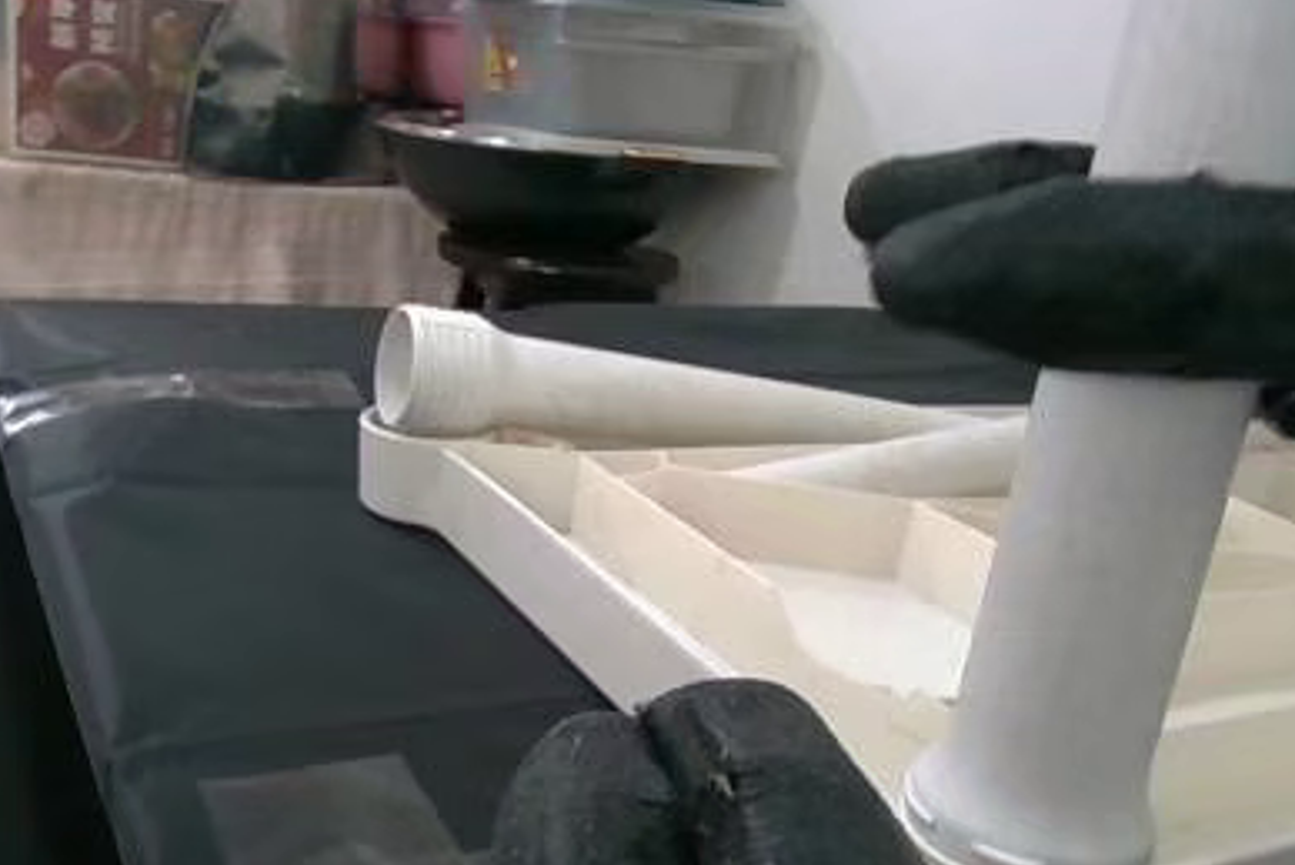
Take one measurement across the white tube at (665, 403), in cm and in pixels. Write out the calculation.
Real size ≈ 22.7 cm
Endpoints: (380, 366), (896, 434)
Apparent size = √((896 - 380)² + (434 - 366)²) = 520 px
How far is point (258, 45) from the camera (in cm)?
147.3
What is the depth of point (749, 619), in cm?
39.8
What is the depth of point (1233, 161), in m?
0.206
